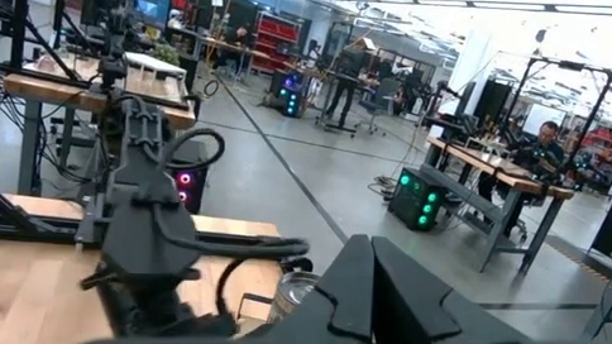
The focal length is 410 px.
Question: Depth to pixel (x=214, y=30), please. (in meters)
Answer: 5.377 m

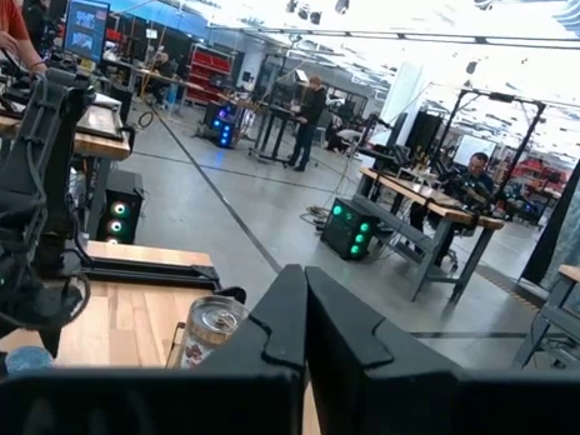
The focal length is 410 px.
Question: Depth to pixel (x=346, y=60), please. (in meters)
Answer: 5.648 m

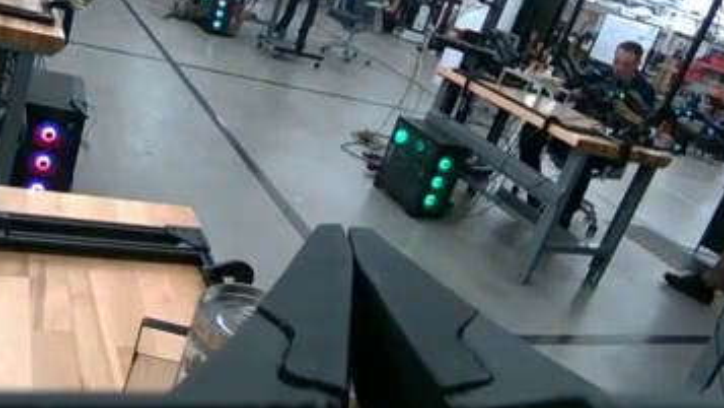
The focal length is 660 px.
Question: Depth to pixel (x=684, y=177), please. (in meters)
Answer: 5.485 m

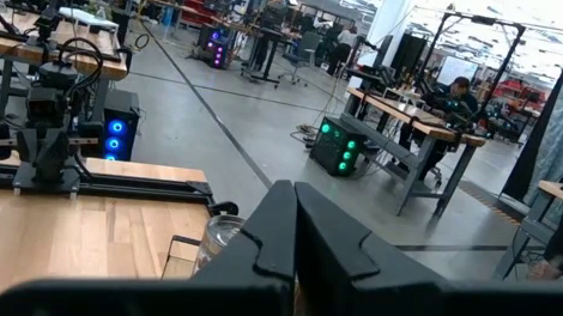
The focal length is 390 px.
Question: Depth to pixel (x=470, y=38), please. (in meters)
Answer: 3.887 m

